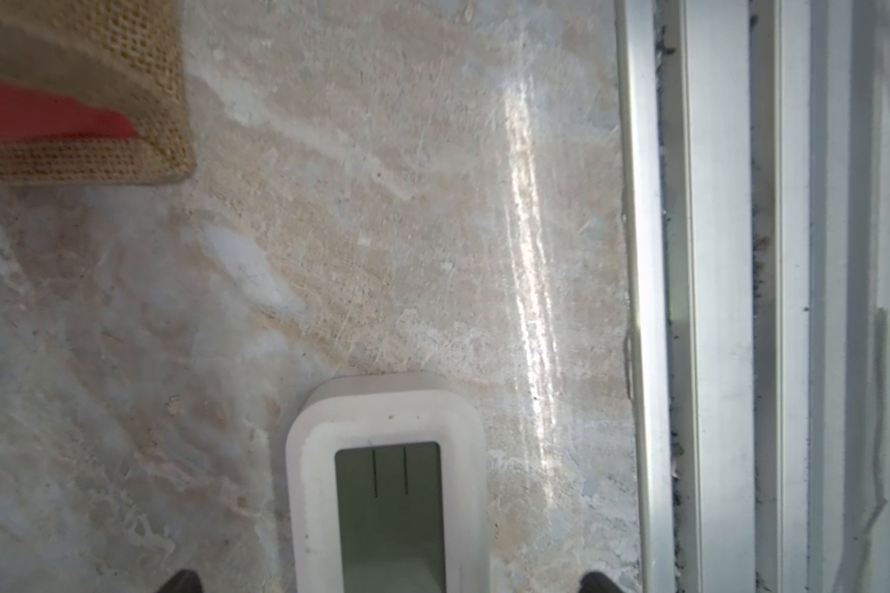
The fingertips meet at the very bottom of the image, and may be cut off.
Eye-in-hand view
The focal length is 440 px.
### Determine the axial distance between the fingertips and the white digital alarm clock near 387,545. Tell me briefly.
Around 1.9 centimeters to go.

### What's the lateral misalignment of the white digital alarm clock near 387,545 relative to the jaws? Answer in a sentence.
It's 0.4 centimeters left.

